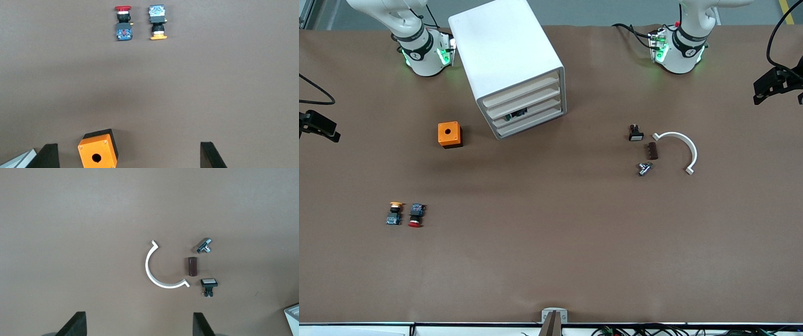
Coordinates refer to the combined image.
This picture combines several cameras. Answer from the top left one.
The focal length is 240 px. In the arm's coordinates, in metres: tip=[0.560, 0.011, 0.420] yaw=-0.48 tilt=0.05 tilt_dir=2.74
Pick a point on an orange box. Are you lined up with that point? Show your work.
Orange box: pixel (98, 153)
Going straight down, the gripper lands at: (147, 63)
Error right in the image ≈ -0.116 m
Error up in the image ≈ -0.206 m
Image right, in the arm's axes = (cos(yaw), sin(yaw)) = (cos(-0.48), sin(-0.48)) = (0.887, -0.462)
Image up, in the arm's axes = (-sin(yaw), cos(yaw)) = (0.462, 0.887)
Move = error right × image right + error up × image up = -0.116 × (0.887, -0.462) + (-0.206) × (0.462, 0.887) = (-0.198, -0.129) m
New position = tip + move = (0.560, 0.011) + (-0.198, -0.129) = (0.362, -0.118) m
Length of the move = √((-0.198)² + (-0.129)²) = 0.236 m
Lined up (within 0.02 m)? 0.236 ≥ 0.02, so no
